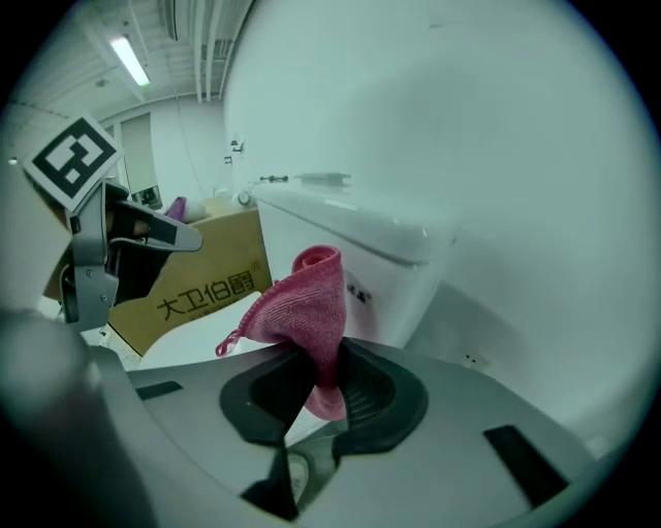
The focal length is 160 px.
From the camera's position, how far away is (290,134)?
0.51 metres

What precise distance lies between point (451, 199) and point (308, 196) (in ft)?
0.74

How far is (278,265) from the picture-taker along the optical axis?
1.067 feet

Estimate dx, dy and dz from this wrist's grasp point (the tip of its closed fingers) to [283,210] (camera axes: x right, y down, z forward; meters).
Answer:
(-0.054, -0.123, 0.101)

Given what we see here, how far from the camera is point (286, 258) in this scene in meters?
0.26

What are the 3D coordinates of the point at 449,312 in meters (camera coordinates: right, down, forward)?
(0.241, 0.103, 0.253)

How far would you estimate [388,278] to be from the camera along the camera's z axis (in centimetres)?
10.0

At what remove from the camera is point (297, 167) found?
0.54m

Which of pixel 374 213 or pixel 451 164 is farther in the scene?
pixel 451 164

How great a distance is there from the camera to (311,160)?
1.514ft

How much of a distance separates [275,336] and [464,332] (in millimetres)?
345

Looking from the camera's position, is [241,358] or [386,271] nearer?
[241,358]

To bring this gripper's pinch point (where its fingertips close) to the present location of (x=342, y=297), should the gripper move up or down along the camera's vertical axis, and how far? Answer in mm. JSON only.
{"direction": "up", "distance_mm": 28}

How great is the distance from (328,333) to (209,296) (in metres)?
0.53

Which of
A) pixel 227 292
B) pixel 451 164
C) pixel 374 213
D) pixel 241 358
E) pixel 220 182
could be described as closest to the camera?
pixel 241 358

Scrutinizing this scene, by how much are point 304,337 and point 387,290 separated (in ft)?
0.21

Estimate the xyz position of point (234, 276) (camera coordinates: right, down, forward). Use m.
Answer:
(-0.310, 0.055, 0.477)

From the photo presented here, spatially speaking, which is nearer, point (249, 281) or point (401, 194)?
point (401, 194)

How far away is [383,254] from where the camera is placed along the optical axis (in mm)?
95

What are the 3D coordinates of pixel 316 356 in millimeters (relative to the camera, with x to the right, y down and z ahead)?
(-7, 60, 88)

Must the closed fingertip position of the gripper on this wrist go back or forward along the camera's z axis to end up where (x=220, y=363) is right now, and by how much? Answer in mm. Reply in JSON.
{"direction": "back", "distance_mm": 49}

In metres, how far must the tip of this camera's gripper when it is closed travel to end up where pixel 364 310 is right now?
0.05

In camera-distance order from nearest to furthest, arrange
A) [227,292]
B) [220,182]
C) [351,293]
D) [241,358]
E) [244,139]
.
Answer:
[241,358] < [351,293] < [227,292] < [244,139] < [220,182]

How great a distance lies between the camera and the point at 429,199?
23.3 centimetres

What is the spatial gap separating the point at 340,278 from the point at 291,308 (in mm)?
38

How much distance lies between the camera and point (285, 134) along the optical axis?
0.53 metres

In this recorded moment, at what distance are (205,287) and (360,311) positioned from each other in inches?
20.27
